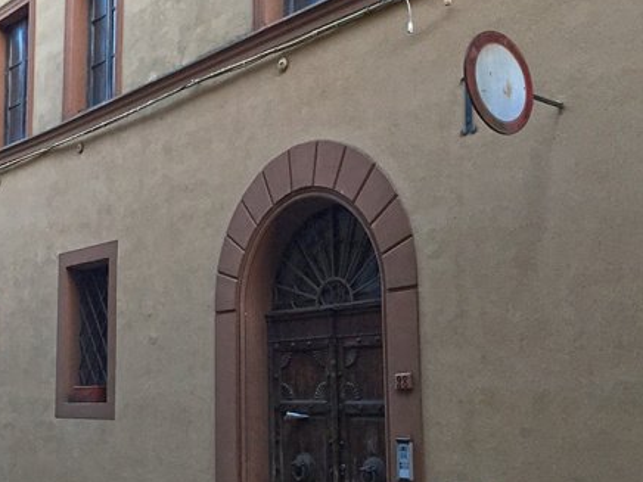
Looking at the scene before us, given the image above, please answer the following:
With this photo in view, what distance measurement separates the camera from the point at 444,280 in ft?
21.0

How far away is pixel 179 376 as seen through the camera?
8439mm

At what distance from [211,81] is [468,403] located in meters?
3.43

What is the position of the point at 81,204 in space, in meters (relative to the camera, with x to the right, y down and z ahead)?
(-2.14, -0.33, 9.87)

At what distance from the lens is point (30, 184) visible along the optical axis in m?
10.7

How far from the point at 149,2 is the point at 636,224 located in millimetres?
5138

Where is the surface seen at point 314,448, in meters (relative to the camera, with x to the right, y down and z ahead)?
(-0.05, 1.40, 7.51)

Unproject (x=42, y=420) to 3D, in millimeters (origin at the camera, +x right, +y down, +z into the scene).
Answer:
(-2576, 1660, 10135)

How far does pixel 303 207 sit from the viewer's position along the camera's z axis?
25.0 ft

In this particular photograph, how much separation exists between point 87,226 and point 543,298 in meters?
5.08

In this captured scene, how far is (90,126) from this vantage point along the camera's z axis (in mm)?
9813

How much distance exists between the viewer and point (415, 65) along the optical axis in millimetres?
6739

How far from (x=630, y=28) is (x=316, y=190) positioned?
245cm

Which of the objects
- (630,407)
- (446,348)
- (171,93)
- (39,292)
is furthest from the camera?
(39,292)

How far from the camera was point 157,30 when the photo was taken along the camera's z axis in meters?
9.11

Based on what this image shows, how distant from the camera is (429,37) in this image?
666cm

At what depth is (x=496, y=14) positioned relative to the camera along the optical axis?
247 inches

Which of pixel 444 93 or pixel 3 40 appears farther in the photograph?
pixel 3 40

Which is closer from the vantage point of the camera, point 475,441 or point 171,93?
point 475,441

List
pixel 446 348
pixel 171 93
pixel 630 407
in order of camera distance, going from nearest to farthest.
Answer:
pixel 630 407, pixel 446 348, pixel 171 93

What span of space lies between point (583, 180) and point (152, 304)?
415 centimetres

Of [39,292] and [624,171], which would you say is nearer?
[624,171]

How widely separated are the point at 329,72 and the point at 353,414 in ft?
7.34
